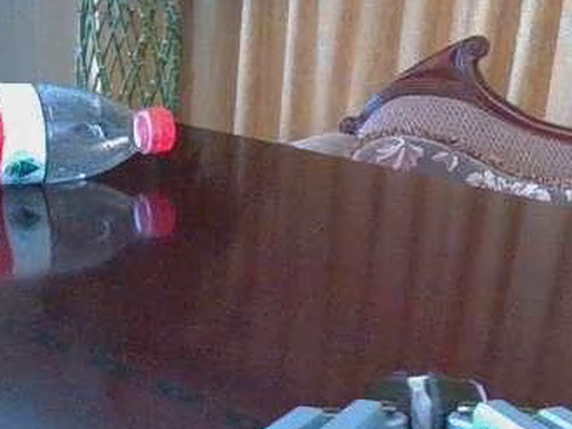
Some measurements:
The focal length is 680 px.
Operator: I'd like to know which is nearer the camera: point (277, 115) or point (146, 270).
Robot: Point (146, 270).
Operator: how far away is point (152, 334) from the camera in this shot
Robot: Around 28.1cm.
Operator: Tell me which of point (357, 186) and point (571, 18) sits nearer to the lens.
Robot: Point (357, 186).
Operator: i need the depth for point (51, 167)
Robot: Around 45.2cm.
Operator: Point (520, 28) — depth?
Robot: Around 210.6cm.
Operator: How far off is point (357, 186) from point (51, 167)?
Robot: Around 21.2cm.
